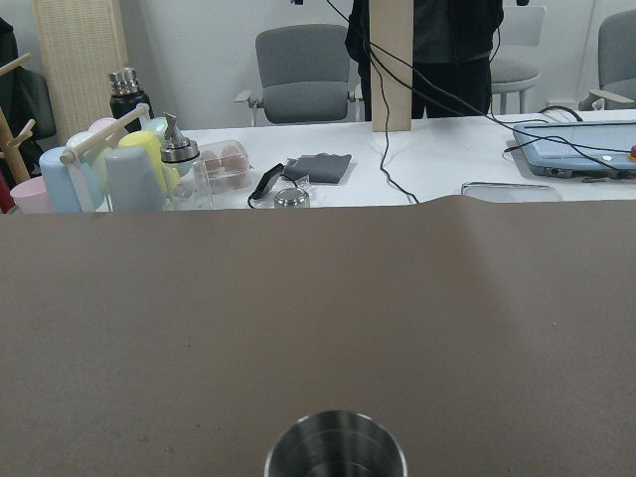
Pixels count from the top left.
The depth of pixel (x=477, y=312) is 15 in.
The camera is separated from pixel (x=122, y=336) by 15 in.
How much farther pixel (x=632, y=34) is than pixel (x=548, y=219) from the camera: 47 in.
